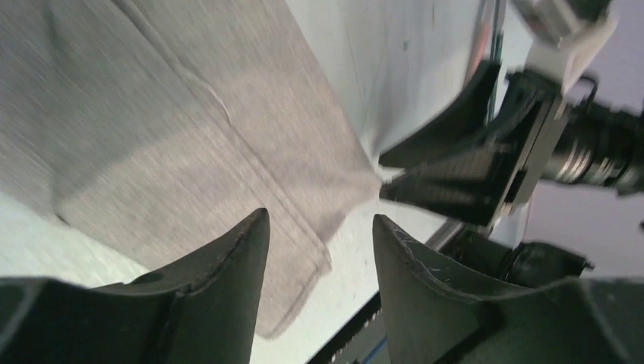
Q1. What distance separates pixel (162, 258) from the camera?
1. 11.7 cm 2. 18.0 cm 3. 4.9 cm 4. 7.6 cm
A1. 2

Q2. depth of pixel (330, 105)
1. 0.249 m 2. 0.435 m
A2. 1

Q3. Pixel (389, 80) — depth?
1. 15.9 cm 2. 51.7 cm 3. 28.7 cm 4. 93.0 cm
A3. 3

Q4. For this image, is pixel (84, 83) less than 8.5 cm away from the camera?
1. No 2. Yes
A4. 1

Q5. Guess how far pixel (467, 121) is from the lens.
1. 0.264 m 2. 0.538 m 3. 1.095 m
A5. 1

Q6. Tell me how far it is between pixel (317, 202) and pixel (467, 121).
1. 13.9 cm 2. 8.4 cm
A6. 1

